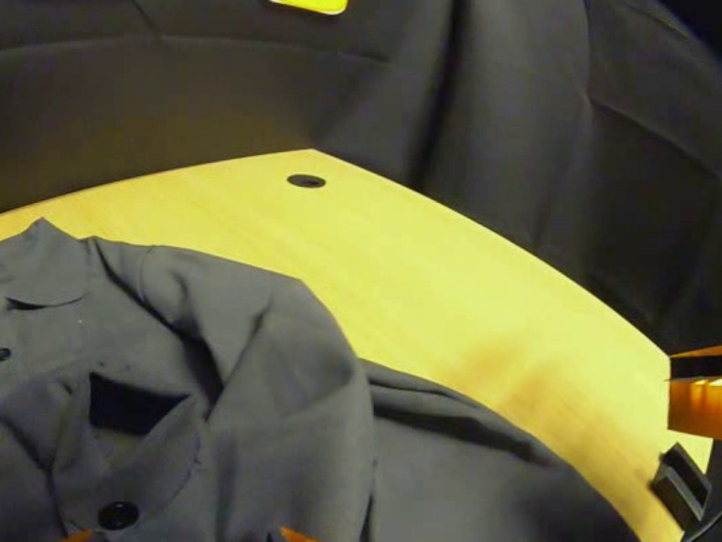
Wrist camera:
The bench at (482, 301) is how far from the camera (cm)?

Around 39.2 centimetres.

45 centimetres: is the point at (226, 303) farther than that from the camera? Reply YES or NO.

NO.

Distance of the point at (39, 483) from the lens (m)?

Around 0.134 metres.

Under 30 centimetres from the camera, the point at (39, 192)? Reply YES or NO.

NO.

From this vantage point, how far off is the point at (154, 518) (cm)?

Around 12.5 centimetres.

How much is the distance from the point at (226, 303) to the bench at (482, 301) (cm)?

Around 24.0 centimetres.

